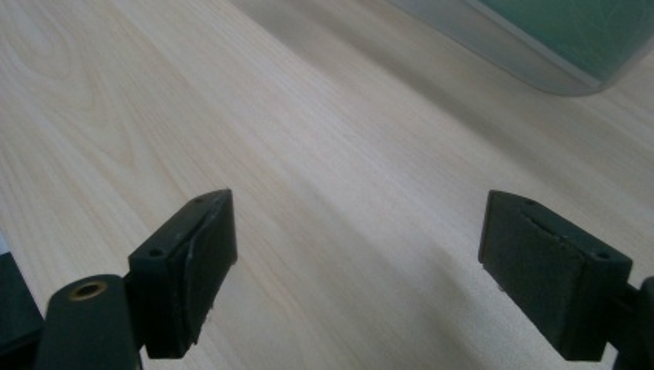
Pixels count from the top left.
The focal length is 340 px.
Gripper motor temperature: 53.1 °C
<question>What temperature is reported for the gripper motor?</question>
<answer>The reported gripper motor temperature is 53.1 °C.</answer>
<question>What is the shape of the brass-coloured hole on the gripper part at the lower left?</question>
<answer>Round, appearing oval</answer>
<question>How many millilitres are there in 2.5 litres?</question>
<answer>2,500 millilitres</answer>
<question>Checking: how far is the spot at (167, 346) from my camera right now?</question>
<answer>approximately 6.7 cm</answer>
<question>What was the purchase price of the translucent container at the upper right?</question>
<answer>The price of the container cannot be determined from the photo.</answer>
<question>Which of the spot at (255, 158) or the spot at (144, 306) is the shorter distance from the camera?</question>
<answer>the spot at (144, 306)</answer>
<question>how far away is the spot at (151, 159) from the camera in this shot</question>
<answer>approximately 16.0 cm</answer>
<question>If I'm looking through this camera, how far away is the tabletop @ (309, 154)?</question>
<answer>approximately 15.2 cm</answer>
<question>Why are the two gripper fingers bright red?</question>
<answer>The two gripper fingers are not red; they are black.</answer>
